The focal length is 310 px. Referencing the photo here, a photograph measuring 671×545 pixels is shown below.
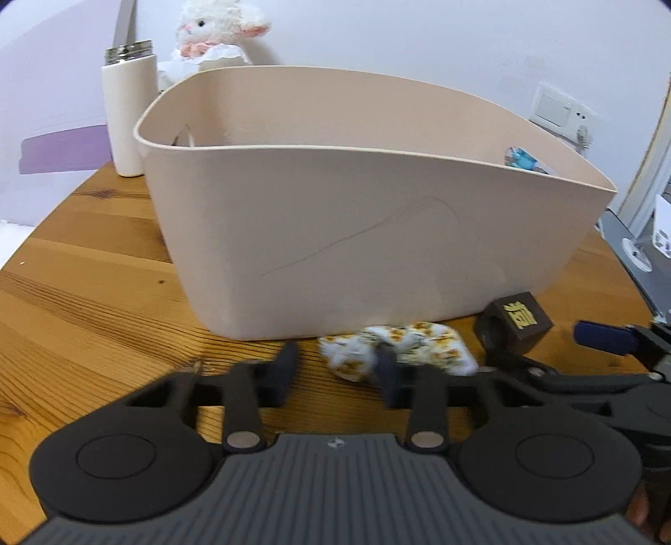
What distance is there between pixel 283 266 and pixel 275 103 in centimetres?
19.4

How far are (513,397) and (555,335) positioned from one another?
7.00 inches

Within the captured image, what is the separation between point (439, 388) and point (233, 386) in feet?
0.195

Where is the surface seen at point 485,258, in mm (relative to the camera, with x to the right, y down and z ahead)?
(75, -8, 145)

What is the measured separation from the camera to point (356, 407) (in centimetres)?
15.3

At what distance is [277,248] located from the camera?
11.3cm

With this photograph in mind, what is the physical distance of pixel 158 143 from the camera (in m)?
0.124

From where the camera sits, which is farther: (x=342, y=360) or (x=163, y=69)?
(x=163, y=69)

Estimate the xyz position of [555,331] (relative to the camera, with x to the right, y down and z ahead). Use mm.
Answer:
(179, 48, 209)

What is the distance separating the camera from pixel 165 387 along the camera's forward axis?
82 mm

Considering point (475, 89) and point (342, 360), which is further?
point (475, 89)

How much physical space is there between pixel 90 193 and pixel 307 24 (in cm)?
42.3

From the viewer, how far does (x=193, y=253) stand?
112mm

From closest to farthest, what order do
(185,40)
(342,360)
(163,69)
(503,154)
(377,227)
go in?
(377,227) → (342,360) → (503,154) → (163,69) → (185,40)

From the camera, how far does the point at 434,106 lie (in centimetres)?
27.7

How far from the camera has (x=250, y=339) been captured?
0.163m

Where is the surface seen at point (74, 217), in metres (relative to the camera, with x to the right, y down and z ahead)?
(-0.266, -0.057, 0.231)

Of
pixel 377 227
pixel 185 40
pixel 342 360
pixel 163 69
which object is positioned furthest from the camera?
pixel 185 40

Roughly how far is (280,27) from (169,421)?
0.572m

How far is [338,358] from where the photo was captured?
0.512ft

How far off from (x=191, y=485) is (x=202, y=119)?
0.244m

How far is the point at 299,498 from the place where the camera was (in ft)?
0.143

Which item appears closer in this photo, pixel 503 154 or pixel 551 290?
pixel 551 290
